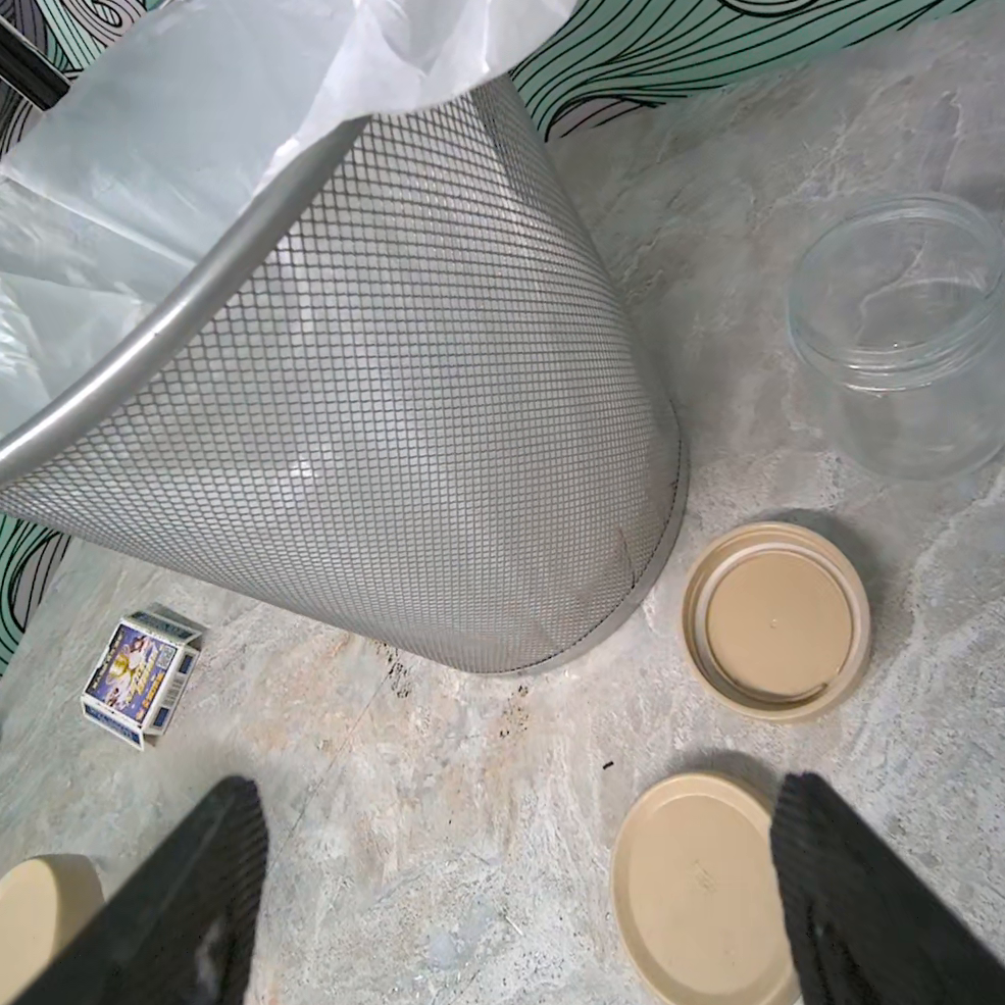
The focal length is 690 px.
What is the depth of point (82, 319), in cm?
29.9
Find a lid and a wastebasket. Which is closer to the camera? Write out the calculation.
Lid: at (779, 609), depth ≈ 32.5 cm
Wastebasket: at (378, 435), depth ≈ 20.8 cm
Compare the depths: 20.8 < 32.5
Closer: wastebasket
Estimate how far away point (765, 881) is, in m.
0.28
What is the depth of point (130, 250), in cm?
34.1
